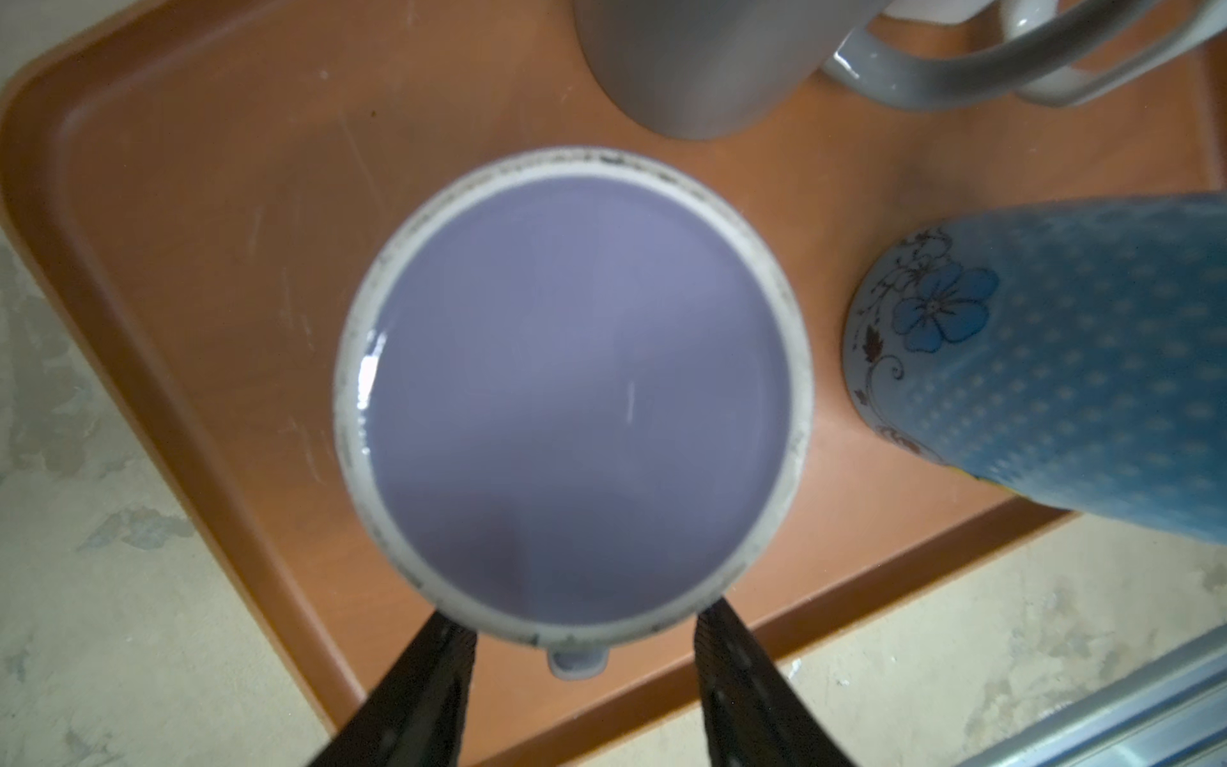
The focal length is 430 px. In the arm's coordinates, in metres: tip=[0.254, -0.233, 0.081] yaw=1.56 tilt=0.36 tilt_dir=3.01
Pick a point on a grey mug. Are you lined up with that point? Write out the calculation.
Grey mug: pixel (696, 65)
Going straight down, the gripper lands at: (576, 495)
Error right in the picture ≈ 0.028 m
Error up in the picture ≈ 0.118 m
Picture right, in the arm's axes = (cos(yaw), sin(yaw)) = (cos(1.56), sin(1.56)) = (0.011, 1.000)
Picture up, in the arm's axes = (-sin(yaw), cos(yaw)) = (-1.000, 0.011)
Move = error right * picture right + error up * picture up = 0.028 * (0.011, 1.000) + 0.118 * (-1.000, 0.011) = (-0.118, 0.029) m
New position = tip + move = (0.254, -0.233) + (-0.118, 0.029) = (0.136, -0.204) m
Distance to move = sqrt((-0.118)^2 + 0.029^2) = 0.122 m
Lined up (within 0.02 m)? 0.122 >= 0.02, so no
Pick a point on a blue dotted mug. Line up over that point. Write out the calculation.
Blue dotted mug: pixel (1037, 328)
Going straight down, the gripper lands at: (576, 495)
Error right in the picture ≈ 0.102 m
Error up in the picture ≈ 0.059 m
Picture right, in the arm's axes = (cos(yaw), sin(yaw)) = (cos(1.56), sin(1.56)) = (0.011, 1.000)
Picture up, in the arm's axes = (-sin(yaw), cos(yaw)) = (-1.000, 0.011)
Move = error right * picture right + error up * picture up = 0.102 * (0.011, 1.000) + 0.059 * (-1.000, 0.011) = (-0.058, 0.103) m
New position = tip + move = (0.254, -0.233) + (-0.058, 0.103) = (0.196, -0.130) m
Distance to move = sqrt((-0.058)^2 + 0.103^2) = 0.118 m
Lined up before moving (within 0.02 m)? 0.118 >= 0.02, so no
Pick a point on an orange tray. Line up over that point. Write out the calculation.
Orange tray: pixel (227, 142)
Going straight down, the gripper lands at: (576, 495)
Error right in the picture ≈ -0.110 m
Error up in the picture ≈ 0.113 m
Picture right, in the arm's axes = (cos(yaw), sin(yaw)) = (cos(1.56), sin(1.56)) = (0.011, 1.000)
Picture up, in the arm's axes = (-sin(yaw), cos(yaw)) = (-1.000, 0.011)
Move = error right * picture right + error up * picture up = -0.110 * (0.011, 1.000) + 0.113 * (-1.000, 0.011) = (-0.114, -0.109) m
New position = tip + move = (0.254, -0.233) + (-0.114, -0.109) = (0.140, -0.342) m
Distance to move = sqrt((-0.114)^2 + (-0.109)^2) = 0.158 m
Lined up before moving (within 0.02 m)? 0.158 >= 0.02, so no
